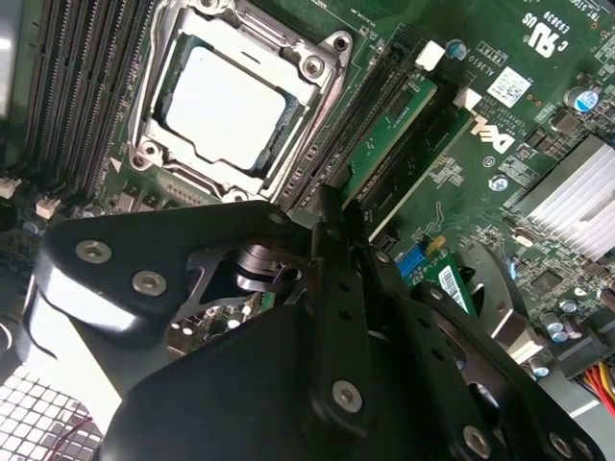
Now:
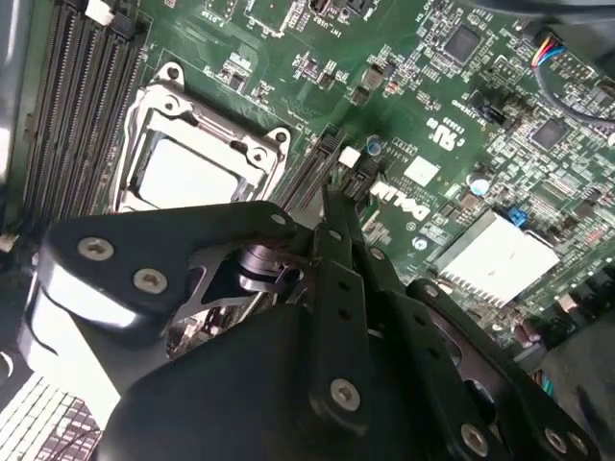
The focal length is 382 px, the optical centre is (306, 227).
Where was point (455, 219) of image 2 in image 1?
[545, 150]
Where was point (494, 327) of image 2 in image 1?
[576, 292]
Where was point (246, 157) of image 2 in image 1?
[298, 70]
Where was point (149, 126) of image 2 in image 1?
[181, 30]
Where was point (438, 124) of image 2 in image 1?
[537, 21]
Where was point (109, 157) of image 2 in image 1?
[129, 78]
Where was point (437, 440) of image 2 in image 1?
on the gripper
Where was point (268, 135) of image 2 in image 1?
[325, 42]
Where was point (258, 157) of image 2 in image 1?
[312, 70]
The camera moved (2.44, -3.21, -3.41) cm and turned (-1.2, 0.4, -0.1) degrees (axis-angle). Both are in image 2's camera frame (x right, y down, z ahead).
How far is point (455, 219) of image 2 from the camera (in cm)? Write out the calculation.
Match in image 1: (545, 150)
Lens distortion: small
With the camera's turn undone = (545, 150) rotated by (1.2, -0.4, 0.1) degrees = (542, 142)
Parallax in x = 542 − 455 = 87 px
Pixels from centre = 542 − 306 = 236 px
Depth = (focal length × move right − pixels from centre × move ahead) ÷ parallax = (382 × 2.44 − 236 × (-3.41)) ÷ 87 = (932.08 − (-804.76)) ÷ 87 = 1736.84 ÷ 87 = 20.0 cm
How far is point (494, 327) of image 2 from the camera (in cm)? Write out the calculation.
Match in image 1: (576, 292)
Lens distortion: small
With the camera's turn undone = (576, 292) rotated by (1.2, -0.4, 0.1) degrees = (571, 284)
Parallax in x = 571 − 494 = 77 px
Pixels from centre = 571 − 306 = 265 px
Depth = (focal length × move right − pixels from centre × move ahead) ÷ parallax = (382 × 2.44 − 265 × (-3.41)) ÷ 77 = (932.08 − (-903.65)) ÷ 77 = 1835.73 ÷ 77 = 23.8 cm
